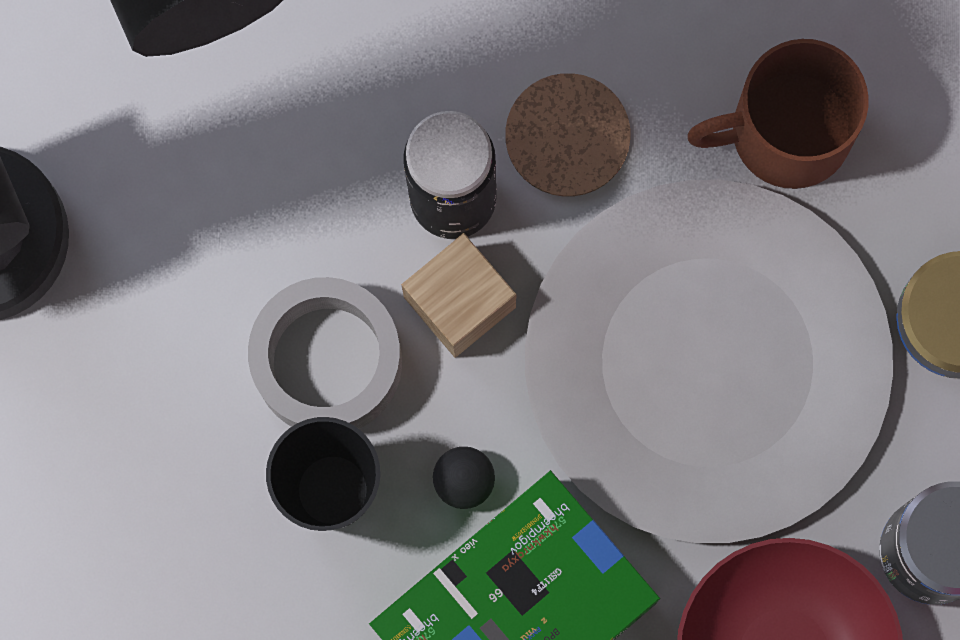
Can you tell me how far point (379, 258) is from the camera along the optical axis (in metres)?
2.004

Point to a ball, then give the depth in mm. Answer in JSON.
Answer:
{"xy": [463, 477], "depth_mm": 1935}

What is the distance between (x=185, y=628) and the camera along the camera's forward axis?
196.3 cm

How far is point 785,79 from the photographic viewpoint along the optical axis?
2.018 metres

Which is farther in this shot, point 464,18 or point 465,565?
point 464,18

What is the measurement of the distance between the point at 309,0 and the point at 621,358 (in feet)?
1.114

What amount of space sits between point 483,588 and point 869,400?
11.86 inches

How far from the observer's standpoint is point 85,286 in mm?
2003

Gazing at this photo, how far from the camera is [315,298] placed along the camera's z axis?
1.954 m

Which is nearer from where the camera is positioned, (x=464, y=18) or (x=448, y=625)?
(x=448, y=625)

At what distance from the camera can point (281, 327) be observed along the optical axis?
6.486 ft

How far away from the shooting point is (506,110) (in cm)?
202.1

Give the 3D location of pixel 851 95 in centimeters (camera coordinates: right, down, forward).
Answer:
(25.7, -15.5, 197.6)

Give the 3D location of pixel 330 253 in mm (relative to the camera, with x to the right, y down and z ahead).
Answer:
(-105, -47, 2005)

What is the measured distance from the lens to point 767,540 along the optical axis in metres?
1.925

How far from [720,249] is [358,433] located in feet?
0.992

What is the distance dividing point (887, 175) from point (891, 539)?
0.890 feet
